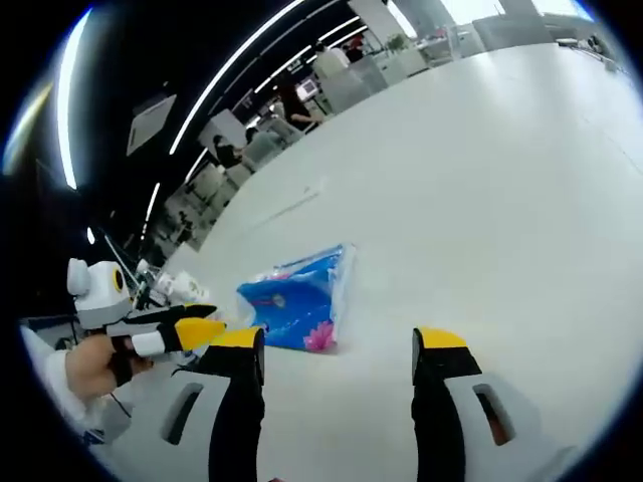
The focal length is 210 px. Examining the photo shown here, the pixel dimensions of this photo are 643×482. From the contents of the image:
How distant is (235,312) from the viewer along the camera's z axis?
289 millimetres

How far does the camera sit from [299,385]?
0.489 ft

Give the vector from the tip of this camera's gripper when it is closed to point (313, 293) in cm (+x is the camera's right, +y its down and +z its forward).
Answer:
(-2.9, -0.1, 6.2)

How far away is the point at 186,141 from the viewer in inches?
147.29

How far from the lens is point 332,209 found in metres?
0.304

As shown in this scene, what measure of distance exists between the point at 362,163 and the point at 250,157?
2.950 meters

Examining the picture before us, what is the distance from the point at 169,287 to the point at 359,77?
1507 mm

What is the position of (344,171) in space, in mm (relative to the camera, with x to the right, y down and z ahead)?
(19, -113, 364)

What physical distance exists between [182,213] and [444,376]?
5.446m

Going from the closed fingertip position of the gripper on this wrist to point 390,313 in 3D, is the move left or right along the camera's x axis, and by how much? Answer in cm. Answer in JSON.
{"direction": "right", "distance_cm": 3.2}

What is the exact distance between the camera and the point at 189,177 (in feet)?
13.322

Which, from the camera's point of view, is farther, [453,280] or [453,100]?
[453,100]

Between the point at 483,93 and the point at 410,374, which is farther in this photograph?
the point at 483,93

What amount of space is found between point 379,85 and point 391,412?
151.1cm

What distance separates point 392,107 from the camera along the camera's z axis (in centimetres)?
45.8

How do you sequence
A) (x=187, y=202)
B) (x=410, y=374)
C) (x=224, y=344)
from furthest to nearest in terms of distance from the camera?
(x=187, y=202) → (x=410, y=374) → (x=224, y=344)

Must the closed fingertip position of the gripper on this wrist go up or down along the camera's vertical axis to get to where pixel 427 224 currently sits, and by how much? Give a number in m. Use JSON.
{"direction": "up", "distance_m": 0.065}

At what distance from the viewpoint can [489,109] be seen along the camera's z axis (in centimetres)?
21.9

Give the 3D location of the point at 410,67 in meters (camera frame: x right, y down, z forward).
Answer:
(1.265, -2.754, 2.513)

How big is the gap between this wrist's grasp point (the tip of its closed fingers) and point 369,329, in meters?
0.034

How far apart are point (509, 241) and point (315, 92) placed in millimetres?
3411

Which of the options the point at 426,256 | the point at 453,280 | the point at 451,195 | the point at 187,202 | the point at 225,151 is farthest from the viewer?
the point at 187,202

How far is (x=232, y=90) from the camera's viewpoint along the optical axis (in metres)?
3.737

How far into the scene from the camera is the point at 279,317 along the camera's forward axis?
0.696ft

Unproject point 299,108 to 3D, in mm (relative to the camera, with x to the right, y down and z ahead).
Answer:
(-424, -1601, 2333)

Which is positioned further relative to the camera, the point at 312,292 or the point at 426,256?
the point at 312,292

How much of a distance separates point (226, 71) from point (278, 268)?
5.030 m
